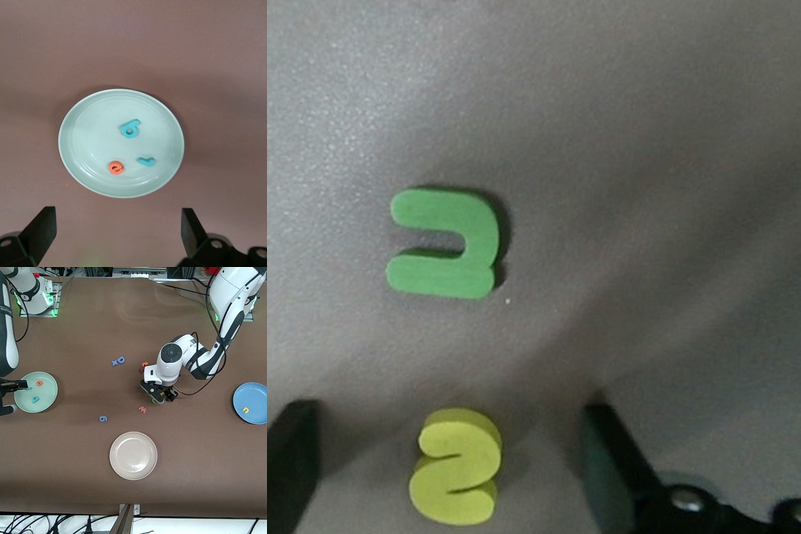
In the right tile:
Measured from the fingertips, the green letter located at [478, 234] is 0.06m away.
